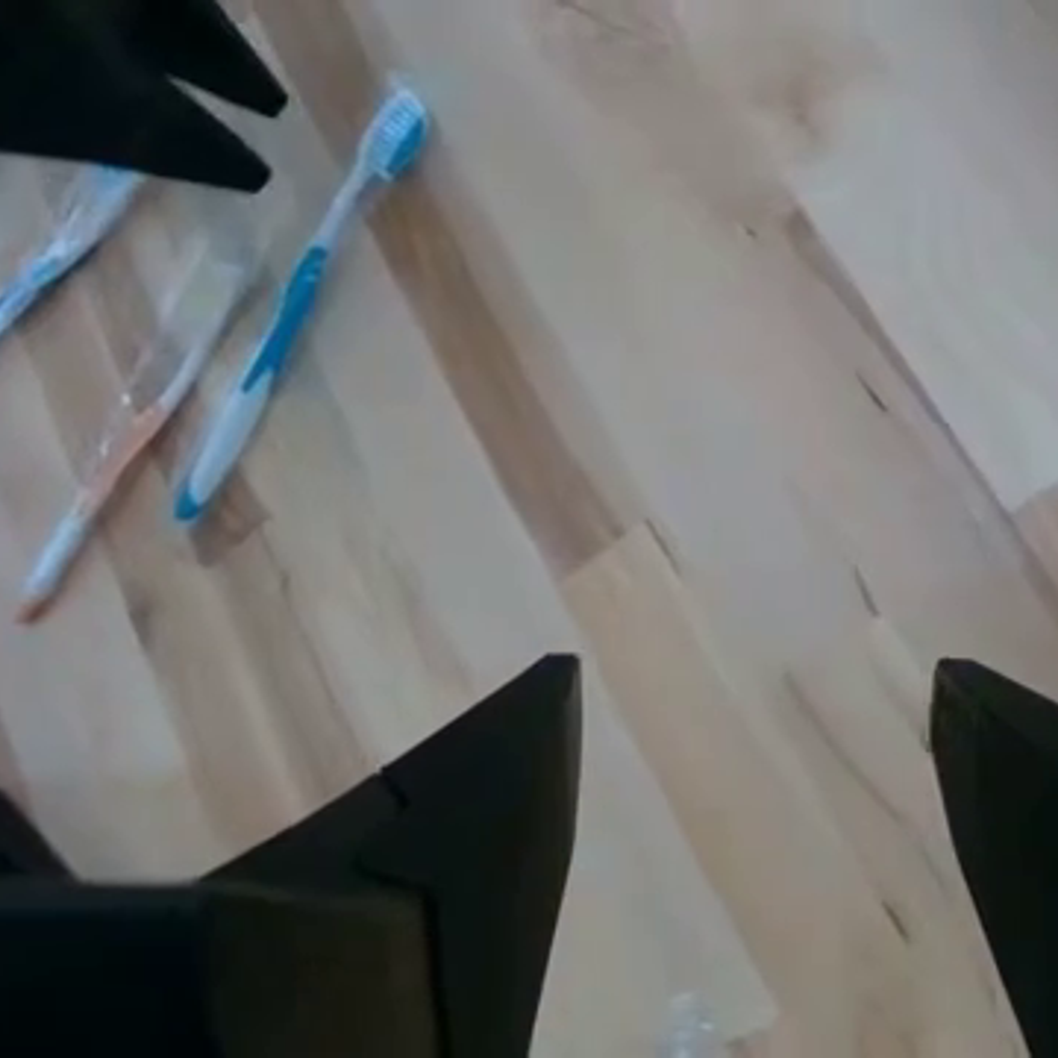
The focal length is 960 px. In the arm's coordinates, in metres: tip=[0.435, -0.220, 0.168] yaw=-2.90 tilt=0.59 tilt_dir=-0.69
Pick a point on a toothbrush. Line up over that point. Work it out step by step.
Toothbrush: pixel (395, 130)
Where the gripper would land: (929, 656)
Gap right in the image ≈ -0.178 m
Gap up in the image ≈ 0.183 m
Image right, in the arm's axes = (cos(yaw), sin(yaw)) = (cos(-2.90), sin(-2.90)) = (-0.971, -0.239)
Image up, in the arm's axes = (-sin(yaw), cos(yaw)) = (0.239, -0.971)
Move = gap right * image right + gap up * image up = -0.178 * (-0.971, -0.239) + 0.183 * (0.239, -0.971) = (0.217, -0.135) m
Goal = tip + move = (0.435, -0.220) + (0.217, -0.135) = (0.652, -0.355) m
Length of the move = sqrt(0.217^2 + (-0.135)^2) = 0.256 m
Lined up already (within 0.02 m)? 0.256 >= 0.02, so no
